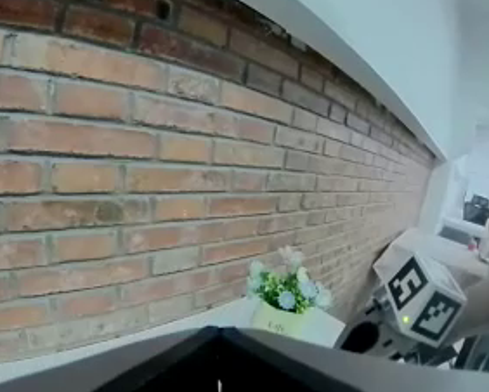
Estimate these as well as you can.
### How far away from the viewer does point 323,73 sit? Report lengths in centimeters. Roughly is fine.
Around 73cm.

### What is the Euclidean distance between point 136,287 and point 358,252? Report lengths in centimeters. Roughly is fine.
Around 121cm.

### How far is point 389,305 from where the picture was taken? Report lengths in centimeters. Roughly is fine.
Around 30cm.

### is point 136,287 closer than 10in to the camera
No.

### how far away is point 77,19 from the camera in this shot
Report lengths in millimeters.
Around 288mm.

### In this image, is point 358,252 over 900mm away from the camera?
Yes.

